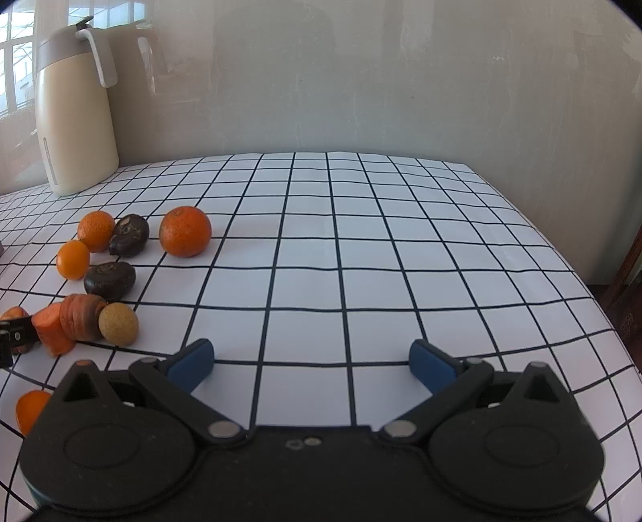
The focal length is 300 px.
- Depth to the yellowish fruit near 118,323, please. No need to be exact. Say it as you would aloud.
- one hundred forty-three millimetres
- Depth to the orange near 185,231, please. No need to be exact. Say it as you would aloud.
- two hundred five millimetres
- Depth to pixel 427,323, please. No need to be exact. Say it as you would aloud.
- one hundred seventy-five millimetres
- Depth to pixel 145,119, please. No need to be exact. Say it as you would aloud.
- three hundred eighty-five millimetres
